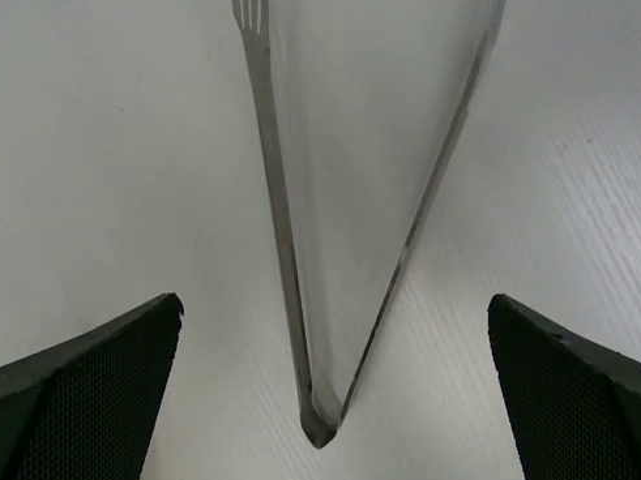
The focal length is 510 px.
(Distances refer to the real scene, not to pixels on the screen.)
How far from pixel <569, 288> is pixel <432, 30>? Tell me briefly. As the crow flies, pixel <432, 30> to pixel <569, 288> is 14.4 cm.
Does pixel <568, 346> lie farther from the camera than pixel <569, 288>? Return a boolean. False
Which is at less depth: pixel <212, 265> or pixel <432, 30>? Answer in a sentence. Pixel <212, 265> and pixel <432, 30> differ in depth, and the closer of them is pixel <432, 30>.
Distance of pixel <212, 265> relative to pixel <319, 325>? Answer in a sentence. The actual distance between pixel <319, 325> and pixel <212, 265> is close to 7.2 cm.
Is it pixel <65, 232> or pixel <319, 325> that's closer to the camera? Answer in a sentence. Between pixel <319, 325> and pixel <65, 232>, the nearer to the camera turns out to be pixel <319, 325>.
